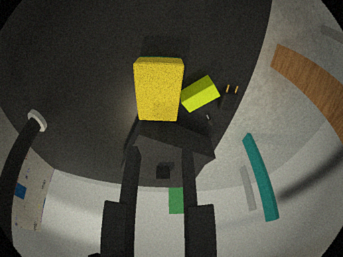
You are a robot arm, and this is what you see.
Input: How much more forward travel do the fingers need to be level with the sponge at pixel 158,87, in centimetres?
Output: roughly 9.5 cm
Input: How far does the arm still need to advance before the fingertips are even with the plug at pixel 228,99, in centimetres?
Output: roughly 11.8 cm
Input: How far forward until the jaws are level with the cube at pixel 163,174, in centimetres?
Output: roughly 4.4 cm
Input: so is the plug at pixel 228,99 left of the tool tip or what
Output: nope
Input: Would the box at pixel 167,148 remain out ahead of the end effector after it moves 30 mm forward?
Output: yep
